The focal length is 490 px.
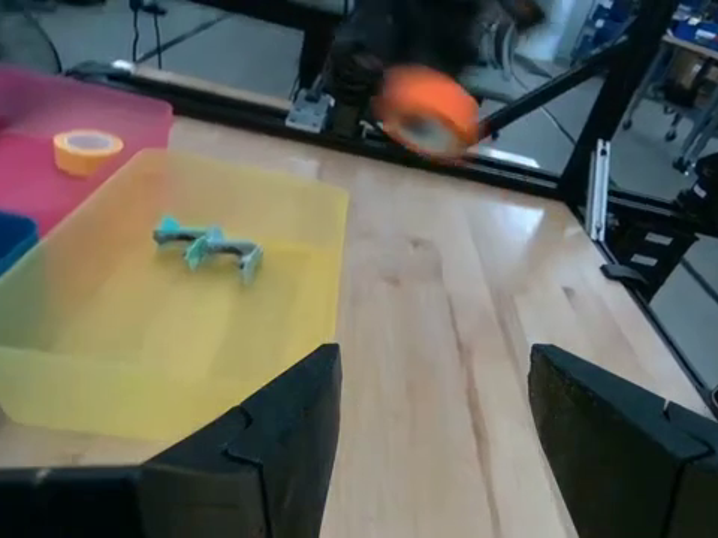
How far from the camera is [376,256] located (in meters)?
0.493

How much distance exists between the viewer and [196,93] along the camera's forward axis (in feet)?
2.384

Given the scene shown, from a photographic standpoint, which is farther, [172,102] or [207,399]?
[172,102]

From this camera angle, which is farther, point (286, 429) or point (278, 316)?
point (278, 316)

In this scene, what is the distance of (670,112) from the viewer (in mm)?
4553

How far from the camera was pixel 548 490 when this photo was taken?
0.302 metres

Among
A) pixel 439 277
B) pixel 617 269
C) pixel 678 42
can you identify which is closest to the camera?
pixel 439 277

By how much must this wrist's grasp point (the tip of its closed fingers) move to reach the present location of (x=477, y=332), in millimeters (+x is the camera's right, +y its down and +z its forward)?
(89, 36, 316)

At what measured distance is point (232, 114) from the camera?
69.6cm

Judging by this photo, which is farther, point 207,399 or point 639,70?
point 639,70

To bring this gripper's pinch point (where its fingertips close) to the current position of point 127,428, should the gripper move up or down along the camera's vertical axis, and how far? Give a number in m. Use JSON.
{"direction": "down", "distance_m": 0.068}

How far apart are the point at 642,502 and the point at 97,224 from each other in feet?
1.261

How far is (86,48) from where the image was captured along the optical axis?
10.335ft

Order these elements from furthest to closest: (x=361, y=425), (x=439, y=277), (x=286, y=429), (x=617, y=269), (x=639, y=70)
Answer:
(x=639, y=70) > (x=617, y=269) > (x=439, y=277) > (x=361, y=425) > (x=286, y=429)

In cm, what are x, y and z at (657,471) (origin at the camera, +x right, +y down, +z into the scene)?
(3.9, 2.7, 6.1)

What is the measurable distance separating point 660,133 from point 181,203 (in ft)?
17.299

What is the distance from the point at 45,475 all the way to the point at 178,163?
0.441 m

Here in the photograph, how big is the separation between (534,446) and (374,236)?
272 mm

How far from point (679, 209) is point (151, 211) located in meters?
0.782

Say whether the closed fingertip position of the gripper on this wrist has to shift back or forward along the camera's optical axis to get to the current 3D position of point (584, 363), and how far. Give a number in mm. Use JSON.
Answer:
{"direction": "back", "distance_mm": 19}

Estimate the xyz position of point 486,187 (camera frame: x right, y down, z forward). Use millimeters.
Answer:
(190, -121, 711)

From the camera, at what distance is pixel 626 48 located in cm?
60.9

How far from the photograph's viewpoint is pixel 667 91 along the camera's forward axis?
455.9 centimetres

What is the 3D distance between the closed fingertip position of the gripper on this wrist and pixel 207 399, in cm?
17.9

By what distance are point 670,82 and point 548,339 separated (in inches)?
211.63

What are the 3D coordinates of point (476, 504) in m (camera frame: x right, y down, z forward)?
(0.071, 0.142, 0.286)

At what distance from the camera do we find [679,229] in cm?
74.6
